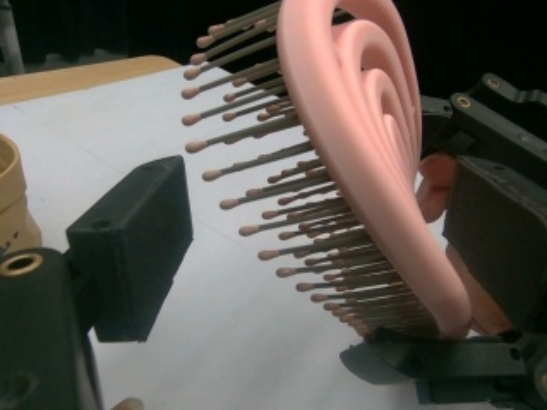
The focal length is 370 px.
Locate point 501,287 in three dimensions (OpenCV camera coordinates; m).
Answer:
(0.049, 0.018, 0.077)

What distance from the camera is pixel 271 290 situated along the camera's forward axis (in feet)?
0.873

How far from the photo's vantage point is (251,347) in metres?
0.228

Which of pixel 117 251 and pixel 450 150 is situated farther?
pixel 450 150

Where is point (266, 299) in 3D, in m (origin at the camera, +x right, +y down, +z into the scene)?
(-0.004, 0.065, 0.259)

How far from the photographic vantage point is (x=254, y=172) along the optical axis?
14.75 inches

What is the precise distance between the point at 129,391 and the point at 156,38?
1.388 meters

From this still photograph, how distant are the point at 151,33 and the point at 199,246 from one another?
1.299m

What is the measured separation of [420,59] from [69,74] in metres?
0.872

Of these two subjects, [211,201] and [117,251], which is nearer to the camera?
[117,251]

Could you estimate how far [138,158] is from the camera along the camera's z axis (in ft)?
1.161

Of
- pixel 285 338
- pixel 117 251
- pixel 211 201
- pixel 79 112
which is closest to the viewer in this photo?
pixel 117 251

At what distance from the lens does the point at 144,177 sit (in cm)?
9.6

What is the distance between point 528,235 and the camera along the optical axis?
0.220 feet

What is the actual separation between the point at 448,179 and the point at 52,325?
0.448ft

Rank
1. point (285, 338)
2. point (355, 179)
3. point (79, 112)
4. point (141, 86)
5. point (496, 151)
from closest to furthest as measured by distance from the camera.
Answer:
point (355, 179)
point (496, 151)
point (285, 338)
point (79, 112)
point (141, 86)

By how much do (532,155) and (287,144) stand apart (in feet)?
1.056

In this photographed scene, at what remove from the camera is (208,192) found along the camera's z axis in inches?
13.26

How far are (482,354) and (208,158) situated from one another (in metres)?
0.326

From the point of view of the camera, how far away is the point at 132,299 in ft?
0.259

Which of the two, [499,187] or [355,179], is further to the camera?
[499,187]

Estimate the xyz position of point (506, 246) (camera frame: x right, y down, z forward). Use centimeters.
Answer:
(4.9, 0.9, 7.4)

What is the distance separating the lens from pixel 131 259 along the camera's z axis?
0.078 metres
